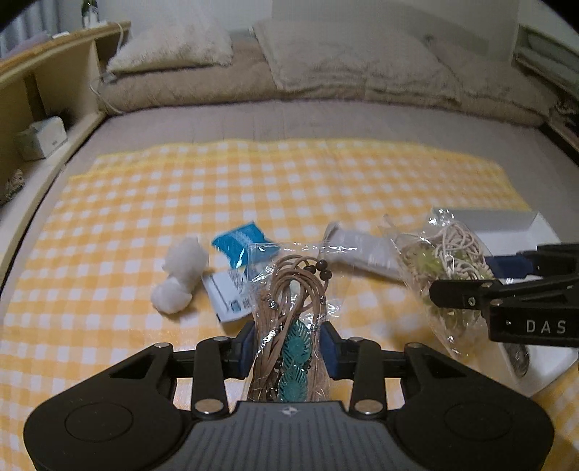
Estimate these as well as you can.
Please tell me the depth of the point at (433, 82) as seen from the camera.
A. 100.5 cm B. 147.6 cm C. 68.4 cm
=> C
Which is the far one, the point at (275, 233) or the point at (189, 113)?
A. the point at (275, 233) B. the point at (189, 113)
=> B
Checking: how far is the point at (222, 257) from my camera right now?
A. 54.9 cm B. 31.8 cm
=> B
Find which of the point at (303, 206) and the point at (452, 126) lies farther from the camera.
A. the point at (452, 126) B. the point at (303, 206)
=> A
what depth is the point at (290, 408) at
A. 22.1 cm B. 6.1 cm C. 11.6 cm
=> B
